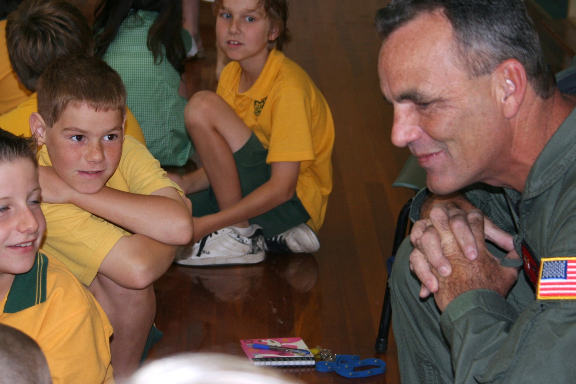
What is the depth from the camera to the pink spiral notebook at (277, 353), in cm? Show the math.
Opposite edges: (244, 352), (311, 352)
Actual span parallel to the image plane ≈ 18.4 cm
Apparent span = 311 - 244 = 67 px
Focal length ≈ 720 px
Distance = focal length × actual span / apparent span = 720 × 18.4 / 67 = 197.7 cm
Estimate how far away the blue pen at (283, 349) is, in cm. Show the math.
Opposite edges: (247, 344), (311, 353)
Actual span parallel to the image plane ≈ 18.1 cm
Apparent span = √((311 - 247)² + (353 - 344)²) = 65 px
Distance = focal length × actual span / apparent span = 720 × 18.1 / 65 = 200.5 cm
